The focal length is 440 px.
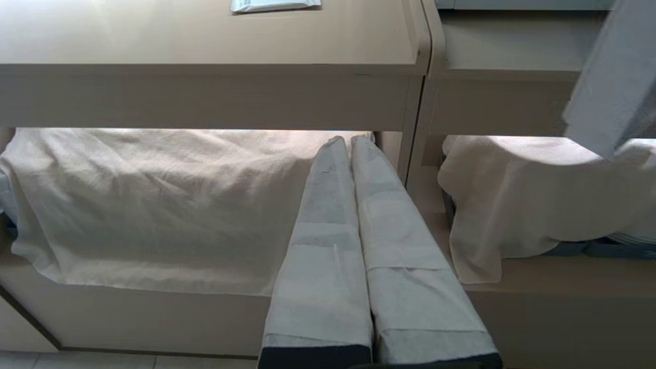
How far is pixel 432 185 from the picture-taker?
0.99 metres

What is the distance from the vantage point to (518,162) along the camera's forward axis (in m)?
0.76

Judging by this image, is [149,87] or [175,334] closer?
[149,87]

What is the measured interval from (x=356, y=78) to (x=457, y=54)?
118 mm

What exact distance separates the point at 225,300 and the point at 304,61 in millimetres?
578

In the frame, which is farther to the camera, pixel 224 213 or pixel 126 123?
pixel 224 213

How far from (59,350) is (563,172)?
1242 mm

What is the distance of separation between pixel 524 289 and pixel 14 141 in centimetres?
105.5

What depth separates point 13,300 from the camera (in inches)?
37.38

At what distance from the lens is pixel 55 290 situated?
0.91 meters

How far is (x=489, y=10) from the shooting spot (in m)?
0.56

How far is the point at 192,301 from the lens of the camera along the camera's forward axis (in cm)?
89.7

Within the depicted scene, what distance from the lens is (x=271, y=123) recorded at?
0.55 meters

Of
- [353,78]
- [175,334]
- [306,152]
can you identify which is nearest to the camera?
[353,78]

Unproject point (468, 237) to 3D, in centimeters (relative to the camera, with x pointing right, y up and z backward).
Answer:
(27.2, -10.2, -86.2)

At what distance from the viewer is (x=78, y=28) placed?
1.825ft

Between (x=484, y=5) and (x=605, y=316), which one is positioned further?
(x=605, y=316)

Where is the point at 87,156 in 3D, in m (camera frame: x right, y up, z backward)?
(-0.471, 0.056, -0.839)

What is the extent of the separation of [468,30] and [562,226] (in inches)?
18.49

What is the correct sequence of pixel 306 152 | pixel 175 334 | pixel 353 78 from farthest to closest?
1. pixel 175 334
2. pixel 306 152
3. pixel 353 78

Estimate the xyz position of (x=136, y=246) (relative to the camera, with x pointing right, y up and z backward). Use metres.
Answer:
(-0.387, -0.125, -0.873)

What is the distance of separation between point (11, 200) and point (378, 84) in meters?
0.77

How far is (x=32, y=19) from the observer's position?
0.58 metres
